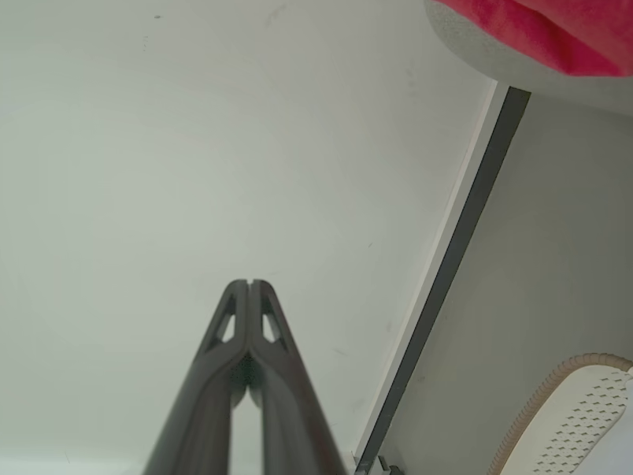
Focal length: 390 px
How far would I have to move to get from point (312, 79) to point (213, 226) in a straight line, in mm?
288 millimeters
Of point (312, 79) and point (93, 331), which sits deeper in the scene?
point (93, 331)
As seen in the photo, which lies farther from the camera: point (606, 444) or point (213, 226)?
point (213, 226)
